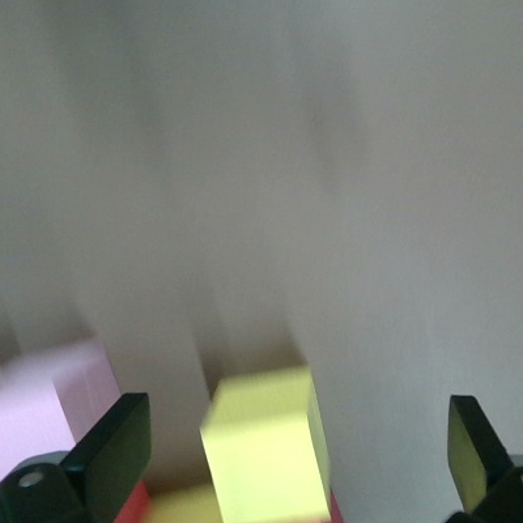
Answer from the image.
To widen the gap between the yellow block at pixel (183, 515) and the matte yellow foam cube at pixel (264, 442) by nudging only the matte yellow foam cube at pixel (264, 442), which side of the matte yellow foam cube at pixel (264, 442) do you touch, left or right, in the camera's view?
left
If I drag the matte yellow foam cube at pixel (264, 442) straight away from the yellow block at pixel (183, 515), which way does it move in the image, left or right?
right
